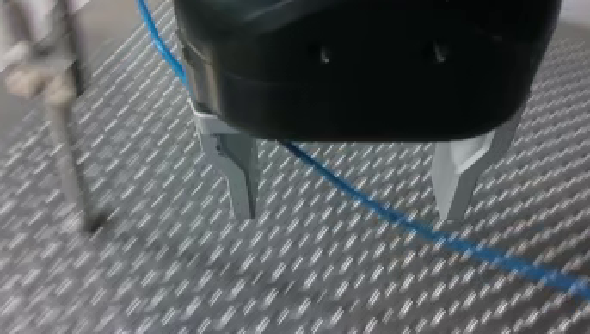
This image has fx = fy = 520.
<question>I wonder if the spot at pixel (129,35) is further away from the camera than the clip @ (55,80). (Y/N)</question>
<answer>Y</answer>
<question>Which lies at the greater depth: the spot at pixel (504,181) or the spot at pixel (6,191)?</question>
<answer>the spot at pixel (504,181)</answer>
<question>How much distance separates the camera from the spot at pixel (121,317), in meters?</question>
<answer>0.283 metres</answer>
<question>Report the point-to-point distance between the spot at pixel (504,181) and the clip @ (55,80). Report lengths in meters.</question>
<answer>0.332 metres</answer>
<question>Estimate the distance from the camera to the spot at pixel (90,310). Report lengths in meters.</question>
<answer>0.283 metres</answer>
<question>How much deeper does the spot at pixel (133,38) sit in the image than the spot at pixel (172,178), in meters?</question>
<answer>0.123 metres</answer>
